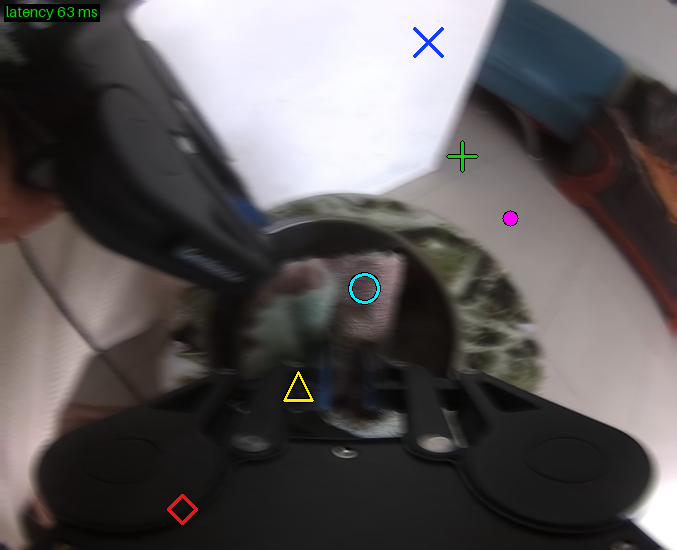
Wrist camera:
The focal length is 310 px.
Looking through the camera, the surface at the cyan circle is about 5.7 in away.
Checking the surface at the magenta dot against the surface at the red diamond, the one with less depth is the surface at the red diamond.
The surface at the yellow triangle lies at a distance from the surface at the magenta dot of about 48.8 in.
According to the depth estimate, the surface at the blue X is 23.3 in from the camera.
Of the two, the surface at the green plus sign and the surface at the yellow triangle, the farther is the surface at the green plus sign.
